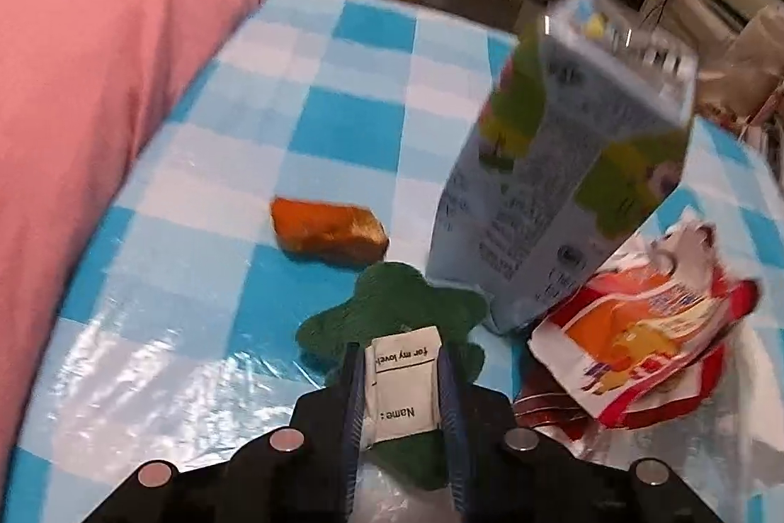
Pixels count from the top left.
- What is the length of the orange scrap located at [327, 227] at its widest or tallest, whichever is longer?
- 0.045 m
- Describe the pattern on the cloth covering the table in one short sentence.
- It has a blue and white checked pattern.
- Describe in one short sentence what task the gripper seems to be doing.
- The gripper seems to be picking up a soft item with a printed label from the table.
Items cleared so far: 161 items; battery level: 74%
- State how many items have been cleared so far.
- 161 items
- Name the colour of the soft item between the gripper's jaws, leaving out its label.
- Dark green
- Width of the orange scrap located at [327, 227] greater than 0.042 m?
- no
